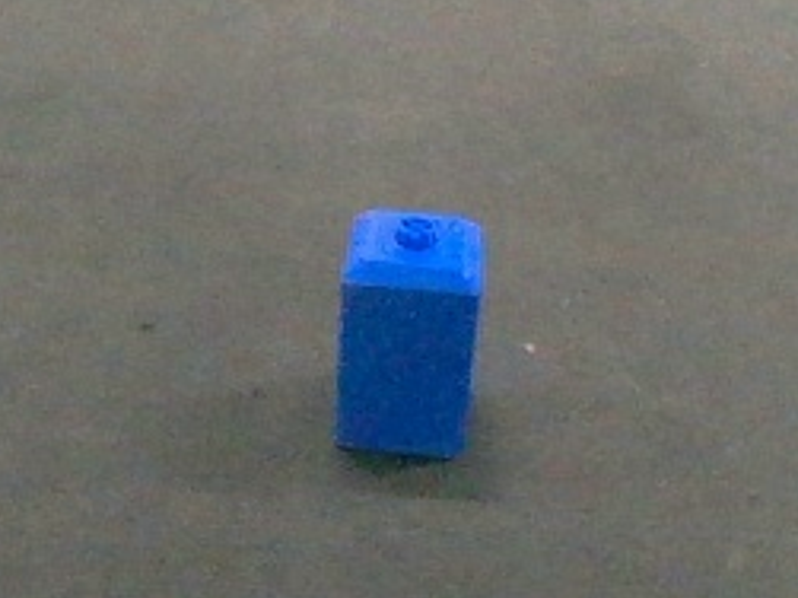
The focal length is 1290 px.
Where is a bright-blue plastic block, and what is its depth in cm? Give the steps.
Location: (414, 262)
Endpoints: (398, 454), (418, 213)
Size in pixels = √((418 − 398)² + (454 − 213)²) = 242 px
Actual size ≈ 8.4 cm
Depth = focal length × actual size / size in pixels = 1290 × 8.4 / 242 = 44.8 cm
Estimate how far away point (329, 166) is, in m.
0.645
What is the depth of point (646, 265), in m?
0.569
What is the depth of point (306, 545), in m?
0.409
